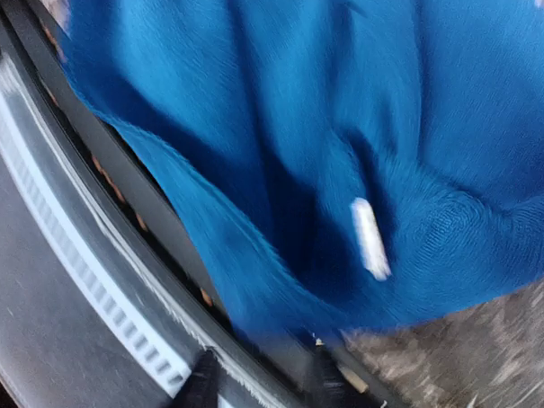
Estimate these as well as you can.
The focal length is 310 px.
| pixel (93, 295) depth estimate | 0.184 meters |
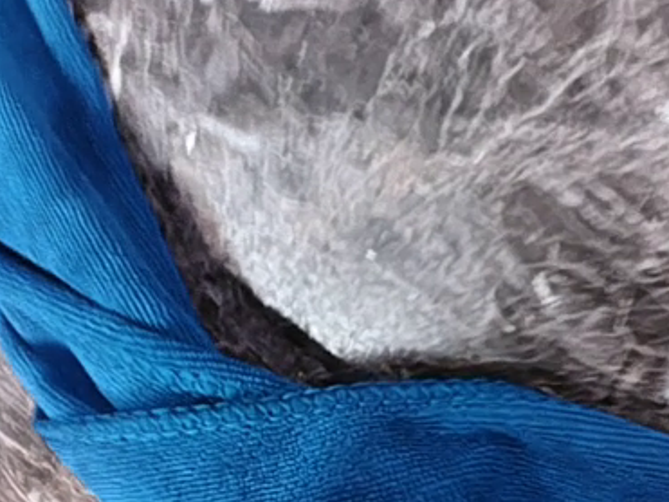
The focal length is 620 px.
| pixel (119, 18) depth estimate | 0.147 meters |
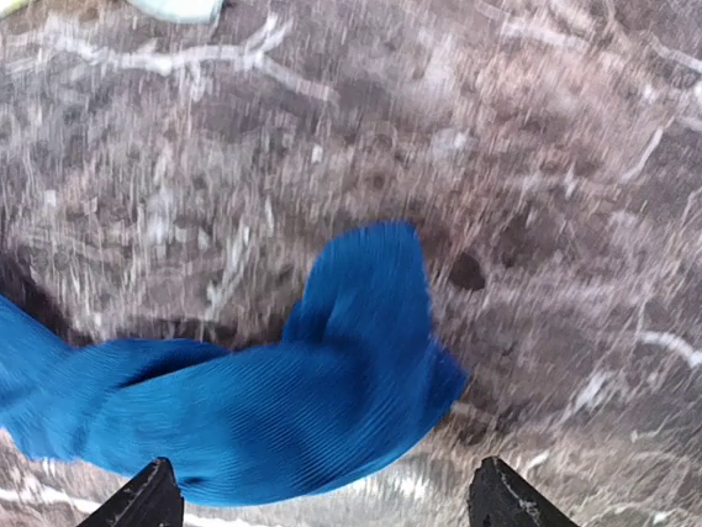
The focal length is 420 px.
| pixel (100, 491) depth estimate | 0.164 meters |
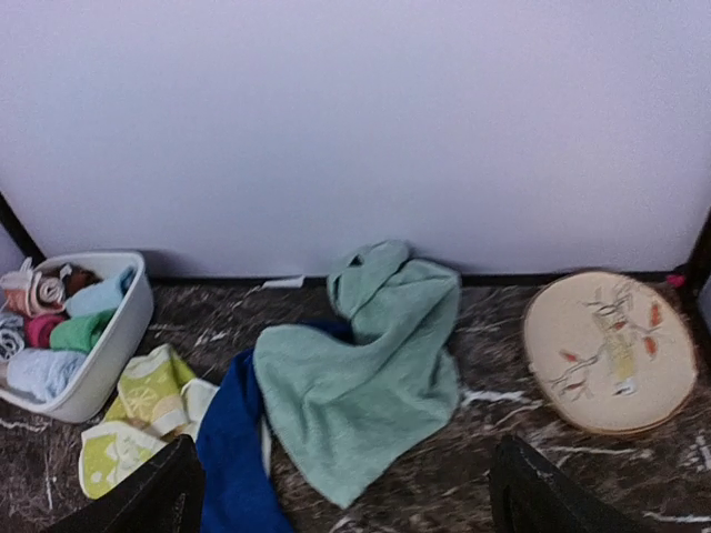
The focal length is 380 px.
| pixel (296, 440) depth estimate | 0.330 meters |
